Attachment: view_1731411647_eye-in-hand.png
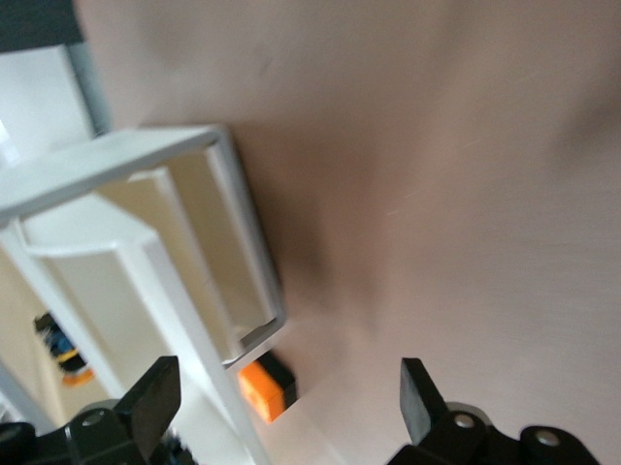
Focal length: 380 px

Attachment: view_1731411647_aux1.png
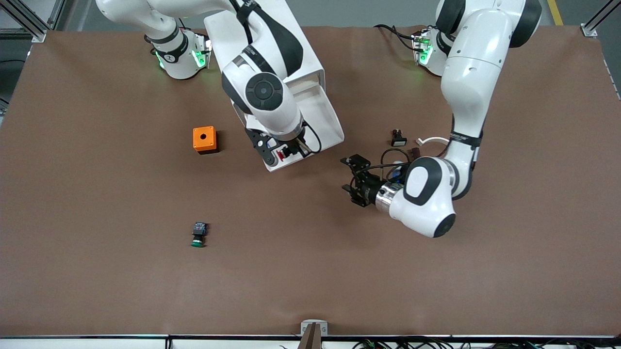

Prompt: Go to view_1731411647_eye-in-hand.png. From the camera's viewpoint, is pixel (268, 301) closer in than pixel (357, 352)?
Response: No

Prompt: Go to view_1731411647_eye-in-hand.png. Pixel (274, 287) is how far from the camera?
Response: Around 499 mm.

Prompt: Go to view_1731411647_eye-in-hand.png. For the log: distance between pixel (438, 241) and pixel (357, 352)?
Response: Approximately 207 mm.

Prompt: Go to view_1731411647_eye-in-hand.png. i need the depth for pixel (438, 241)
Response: That's 263 mm.

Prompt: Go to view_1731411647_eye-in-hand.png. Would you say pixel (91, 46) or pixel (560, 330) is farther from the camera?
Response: Pixel (91, 46) is the farther one.

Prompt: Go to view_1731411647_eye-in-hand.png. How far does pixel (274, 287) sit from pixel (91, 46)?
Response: 539 mm or so.

